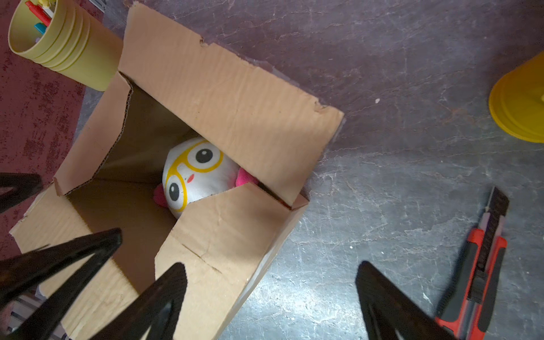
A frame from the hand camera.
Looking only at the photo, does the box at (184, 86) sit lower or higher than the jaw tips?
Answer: In the photo, the box at (184, 86) appears higher than the jaw tips.
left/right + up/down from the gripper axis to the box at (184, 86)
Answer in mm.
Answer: The in-plane displacement from the gripper axis to the box at (184, 86) amounts to 71 mm left and 70 mm up.
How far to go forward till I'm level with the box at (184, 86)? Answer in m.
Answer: The approach-axis offset between the TCP and the box at (184, 86) is 0.116 m.
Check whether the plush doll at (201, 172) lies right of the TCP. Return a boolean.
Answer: false
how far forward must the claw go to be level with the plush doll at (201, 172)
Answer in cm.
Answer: Measured along the approach axis, the fingertips are short of the plush doll at (201, 172) by 15.5 cm.
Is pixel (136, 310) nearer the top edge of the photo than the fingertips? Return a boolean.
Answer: False.
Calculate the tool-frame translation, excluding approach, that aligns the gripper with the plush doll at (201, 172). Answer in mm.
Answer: To line the gripper up with the plush doll at (201, 172) in its own frame, it should move 84 mm left and 32 mm down.
